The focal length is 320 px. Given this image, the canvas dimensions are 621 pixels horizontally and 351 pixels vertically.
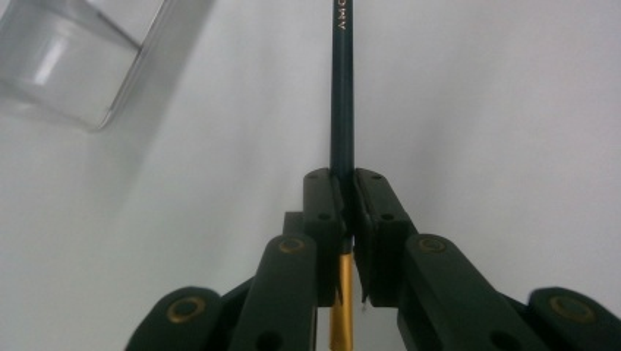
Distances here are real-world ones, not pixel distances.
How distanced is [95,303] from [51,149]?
7.1cm

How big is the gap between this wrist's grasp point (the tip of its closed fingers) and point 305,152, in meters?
0.042

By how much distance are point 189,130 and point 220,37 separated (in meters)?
0.045

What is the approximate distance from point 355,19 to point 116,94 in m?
0.113

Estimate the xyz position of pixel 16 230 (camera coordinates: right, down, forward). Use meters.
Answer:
(-0.128, 0.024, 0.138)

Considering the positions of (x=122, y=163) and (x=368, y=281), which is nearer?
(x=368, y=281)

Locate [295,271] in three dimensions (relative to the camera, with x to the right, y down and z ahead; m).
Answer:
(-0.003, 0.018, 0.061)

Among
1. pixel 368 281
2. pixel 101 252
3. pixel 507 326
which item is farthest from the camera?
pixel 101 252

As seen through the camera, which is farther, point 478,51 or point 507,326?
point 478,51

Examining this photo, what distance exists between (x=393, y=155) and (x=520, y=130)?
0.068 meters

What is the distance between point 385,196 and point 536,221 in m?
0.123

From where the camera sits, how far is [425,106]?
154 millimetres

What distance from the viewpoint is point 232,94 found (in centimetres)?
14.6

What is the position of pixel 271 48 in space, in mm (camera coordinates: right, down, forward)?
(-18, -59, 147)

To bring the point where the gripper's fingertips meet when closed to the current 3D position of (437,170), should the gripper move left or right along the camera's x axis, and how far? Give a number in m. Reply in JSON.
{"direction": "right", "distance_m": 0.052}

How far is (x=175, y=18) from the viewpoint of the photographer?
0.469 feet

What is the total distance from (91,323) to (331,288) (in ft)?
0.421

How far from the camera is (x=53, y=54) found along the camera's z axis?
0.137m

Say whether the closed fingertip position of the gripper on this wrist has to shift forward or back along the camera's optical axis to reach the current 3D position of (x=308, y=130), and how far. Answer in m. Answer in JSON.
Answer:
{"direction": "forward", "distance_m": 0.035}

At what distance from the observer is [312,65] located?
0.149m

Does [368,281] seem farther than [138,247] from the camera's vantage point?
No

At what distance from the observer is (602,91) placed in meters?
0.163

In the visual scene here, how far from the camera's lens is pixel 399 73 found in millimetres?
153

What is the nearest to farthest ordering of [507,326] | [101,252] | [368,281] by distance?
[507,326], [368,281], [101,252]

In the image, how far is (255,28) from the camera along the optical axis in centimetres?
14.6

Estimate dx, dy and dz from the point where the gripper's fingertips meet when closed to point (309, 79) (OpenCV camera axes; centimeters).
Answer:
(-1.0, -5.2, 3.5)

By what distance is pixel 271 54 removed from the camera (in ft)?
0.483
